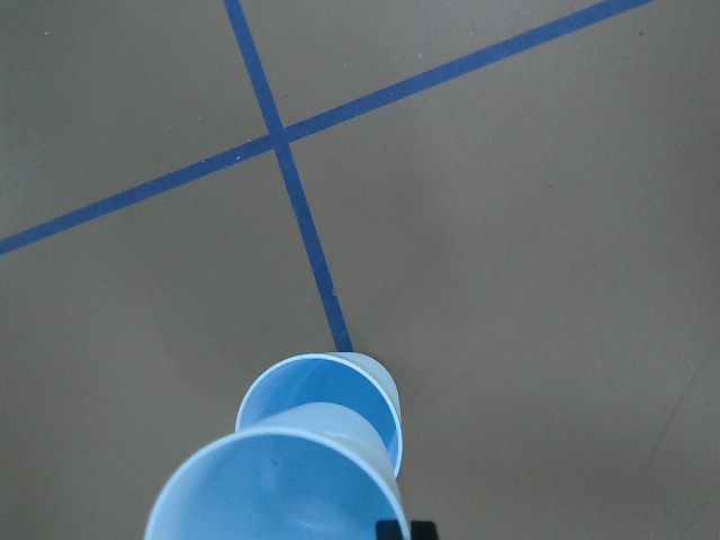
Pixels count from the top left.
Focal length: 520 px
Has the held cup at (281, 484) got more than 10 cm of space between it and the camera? Yes
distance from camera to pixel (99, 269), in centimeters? Looks like 34.4 cm.
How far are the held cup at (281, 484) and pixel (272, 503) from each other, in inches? Around 0.3 in.
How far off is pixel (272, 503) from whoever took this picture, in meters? Approximately 0.216 m.
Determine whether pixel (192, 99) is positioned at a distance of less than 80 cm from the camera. Yes
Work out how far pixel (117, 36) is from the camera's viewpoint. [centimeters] Close to 34.4 cm.
